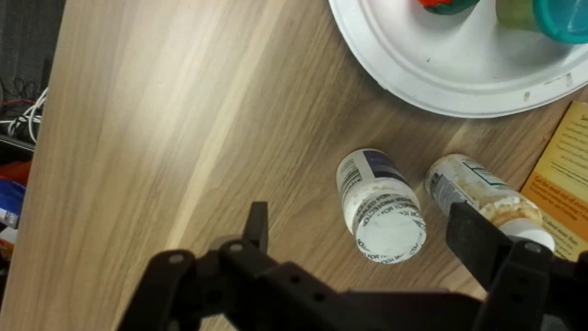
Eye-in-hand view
1. Please check if the white bottle near (382, 216)'s width goes beyond 7 cm.
No.
2. The white bottle near (382, 216) and the white plate: which one is nearer to the camera?
The white bottle.
